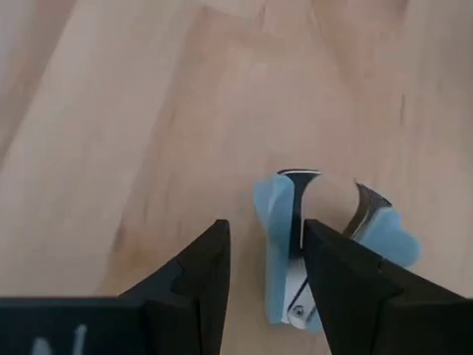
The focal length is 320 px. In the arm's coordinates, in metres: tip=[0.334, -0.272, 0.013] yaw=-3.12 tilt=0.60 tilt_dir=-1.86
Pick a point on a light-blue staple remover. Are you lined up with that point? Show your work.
Light-blue staple remover: pixel (275, 211)
Spot straight below the gripper: (269, 236)
Offset right in the picture: about 0.001 m
Offset up in the picture: about 0.008 m
Picture right, in the arm's axes = (cos(yaw), sin(yaw)) = (cos(-3.12), sin(-3.12)) = (-1.000, -0.022)
Picture up, in the arm's axes = (-sin(yaw), cos(yaw)) = (0.022, -1.000)
Move = offset right * picture right + offset up * picture up = 0.001 * (-1.000, -0.022) + 0.008 * (0.022, -1.000) = (-0.001, -0.008) m
Target = tip + move = (0.334, -0.272) + (-0.001, -0.008) = (0.333, -0.280) m
Length of the move = sqrt((-0.001)^2 + (-0.008)^2) = 0.008 m
Lined up (within 0.02 m)? 0.008 < 0.02, so yes
